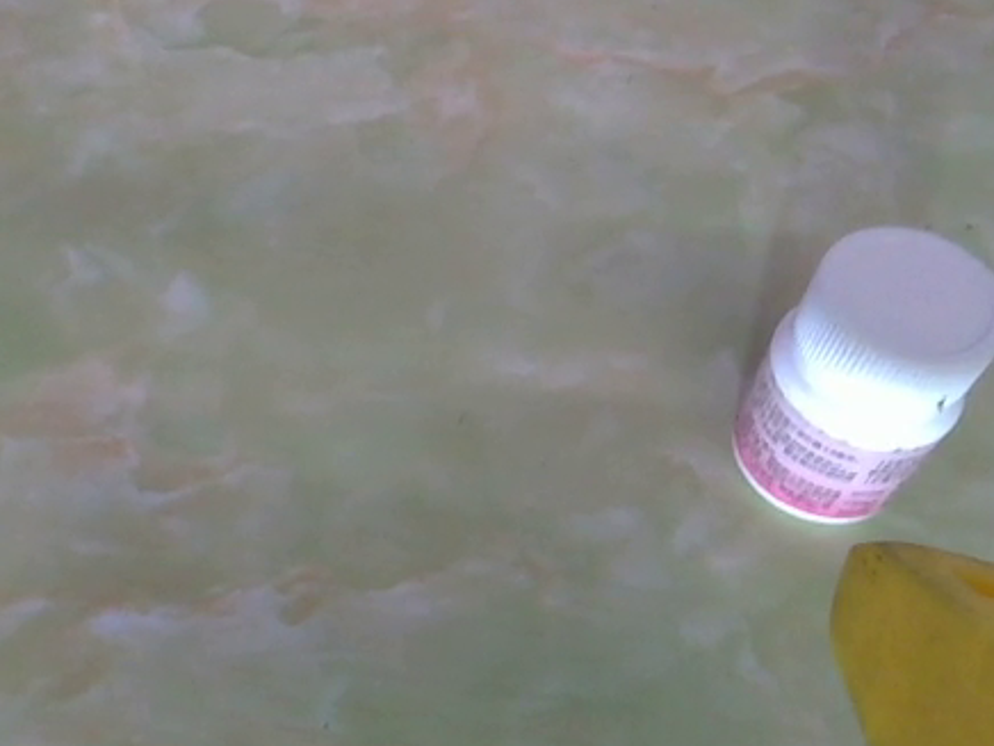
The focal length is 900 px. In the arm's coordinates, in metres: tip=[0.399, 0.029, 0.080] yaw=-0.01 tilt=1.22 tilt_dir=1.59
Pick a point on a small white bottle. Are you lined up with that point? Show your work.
Small white bottle: pixel (899, 325)
Going straight down, the gripper lands at: (412, 700)
Error right in the image ≈ 0.072 m
Error up in the image ≈ 0.036 m
Image right, in the arm's axes = (cos(yaw), sin(yaw)) = (cos(-0.01), sin(-0.01)) = (1.000, -0.010)
Image up, in the arm's axes = (-sin(yaw), cos(yaw)) = (0.010, 1.000)
Move = error right × image right + error up × image up = 0.072 × (1.000, -0.010) + 0.036 × (0.010, 1.000) = (0.072, 0.035) m
Goal = tip + move = (0.399, 0.029) + (0.072, 0.035) = (0.471, 0.064) m
Length of the move = √(0.072² + 0.035²) = 0.080 m
Lined up (within 0.02 m)? 0.080 ≥ 0.02, so no
